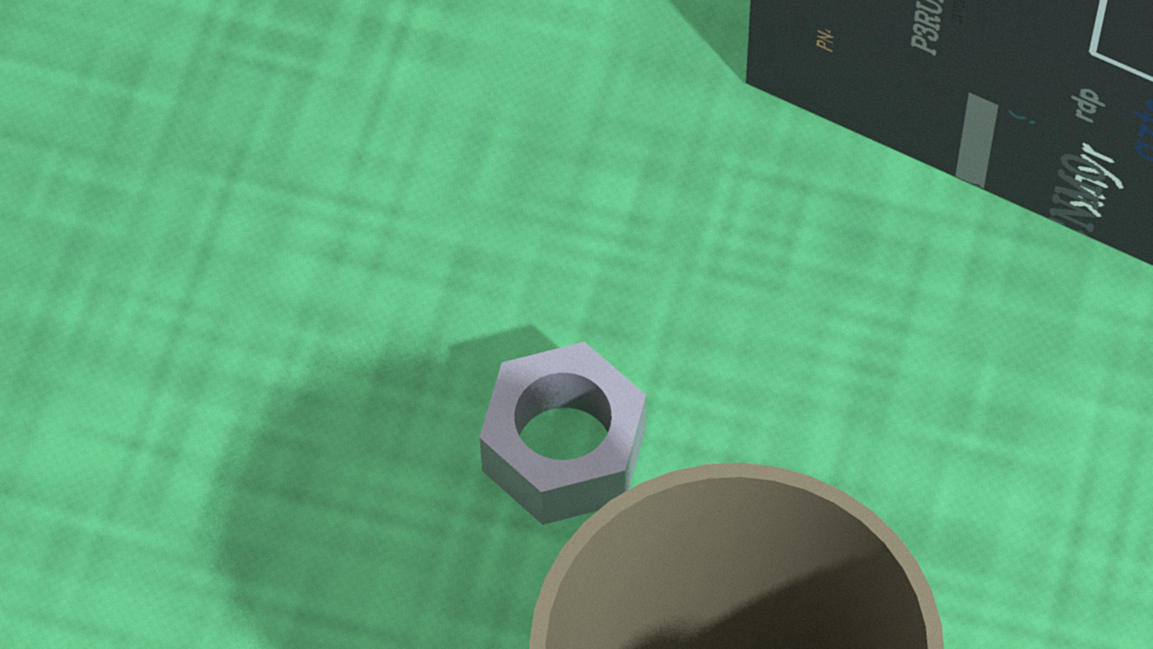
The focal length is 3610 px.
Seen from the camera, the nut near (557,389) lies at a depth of 78.3 centimetres.
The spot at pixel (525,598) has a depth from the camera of 77.0 centimetres.
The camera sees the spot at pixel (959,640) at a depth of 76.5 centimetres.
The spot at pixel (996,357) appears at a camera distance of 79.6 centimetres.
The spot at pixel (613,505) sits 67.8 centimetres from the camera.
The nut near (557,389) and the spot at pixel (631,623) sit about 8.6 centimetres from each other.
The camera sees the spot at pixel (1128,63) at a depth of 74.4 centimetres.
